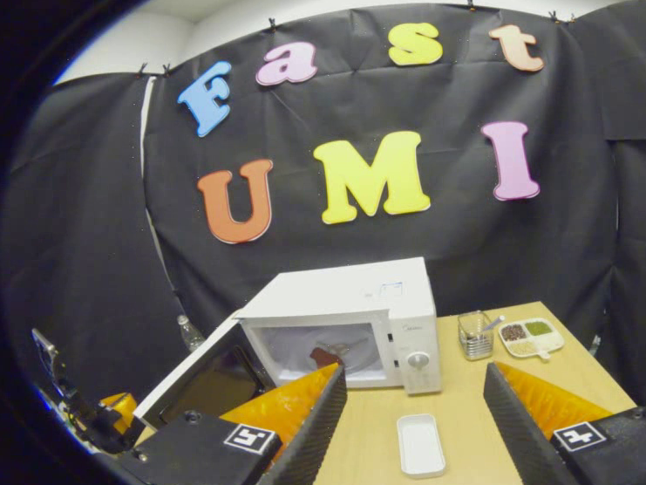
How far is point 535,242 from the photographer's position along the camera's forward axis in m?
0.75

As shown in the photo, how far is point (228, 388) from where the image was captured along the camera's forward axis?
0.48m

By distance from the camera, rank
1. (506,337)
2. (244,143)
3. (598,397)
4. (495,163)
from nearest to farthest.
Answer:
1. (598,397)
2. (506,337)
3. (495,163)
4. (244,143)

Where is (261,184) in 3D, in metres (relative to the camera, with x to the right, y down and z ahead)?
(-0.236, -0.237, 0.987)

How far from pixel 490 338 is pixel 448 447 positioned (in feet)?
1.09

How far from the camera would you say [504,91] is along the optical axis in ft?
2.21

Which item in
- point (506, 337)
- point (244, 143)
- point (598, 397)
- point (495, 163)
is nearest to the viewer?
point (598, 397)

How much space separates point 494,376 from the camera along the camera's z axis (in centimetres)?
10.1

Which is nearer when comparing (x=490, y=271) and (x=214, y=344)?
(x=214, y=344)

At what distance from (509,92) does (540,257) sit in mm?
699

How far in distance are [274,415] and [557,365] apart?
2.220 ft

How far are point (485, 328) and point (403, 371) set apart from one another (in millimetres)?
249

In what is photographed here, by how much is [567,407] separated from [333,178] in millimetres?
944

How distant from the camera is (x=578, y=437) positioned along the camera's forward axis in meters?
0.04

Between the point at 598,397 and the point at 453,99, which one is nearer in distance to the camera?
the point at 598,397

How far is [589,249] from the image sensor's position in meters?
0.67

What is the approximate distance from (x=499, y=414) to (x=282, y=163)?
3.247 ft

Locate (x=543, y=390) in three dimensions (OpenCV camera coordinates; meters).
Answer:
(0.088, 0.073, 0.074)

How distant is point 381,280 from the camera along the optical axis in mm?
608

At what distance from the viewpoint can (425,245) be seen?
0.88 m

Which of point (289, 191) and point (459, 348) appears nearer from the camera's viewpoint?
point (459, 348)

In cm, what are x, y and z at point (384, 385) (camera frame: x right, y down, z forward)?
(11.9, 37.1, 54.8)

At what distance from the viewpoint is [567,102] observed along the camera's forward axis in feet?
1.90
